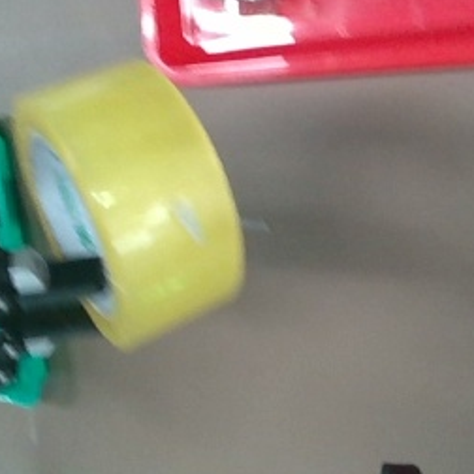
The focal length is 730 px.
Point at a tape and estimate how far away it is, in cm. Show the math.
Location: (123, 173)
Edges: (75, 79), (190, 318)
Apparent span = sqrt((190 - 75)^2 + (318 - 79)^2) = 265 px
Actual span: about 11.3 cm
Distance from the camera = focal length * actual span / apparent span = 730 * 11.3 / 265 = 31.1 cm
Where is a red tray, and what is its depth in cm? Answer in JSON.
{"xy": [386, 8], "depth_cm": 48.2}
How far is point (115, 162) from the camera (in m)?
0.28
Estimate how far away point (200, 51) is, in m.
0.59
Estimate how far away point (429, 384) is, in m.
0.53
